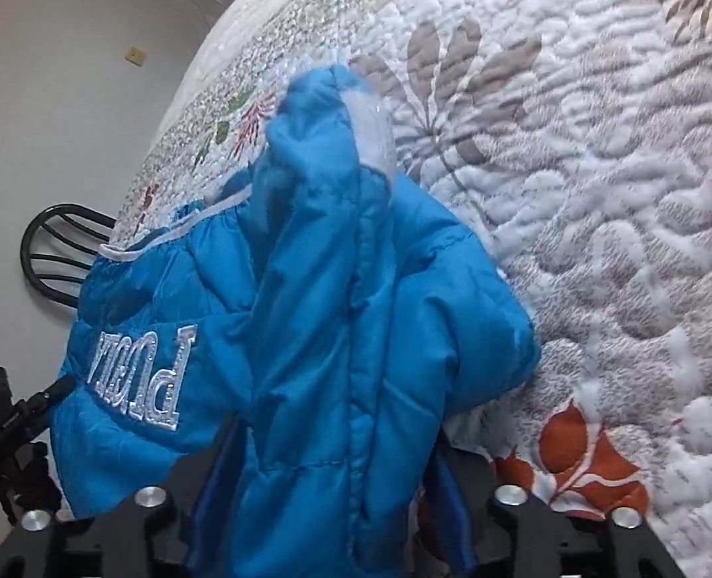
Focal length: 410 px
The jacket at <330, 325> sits 0.099 metres from the camera.
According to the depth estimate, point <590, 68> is 0.139 metres from the camera.
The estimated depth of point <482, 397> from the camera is 0.103 metres.
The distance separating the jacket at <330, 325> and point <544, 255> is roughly 0.084 metres.
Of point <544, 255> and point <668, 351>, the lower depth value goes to point <668, 351>.
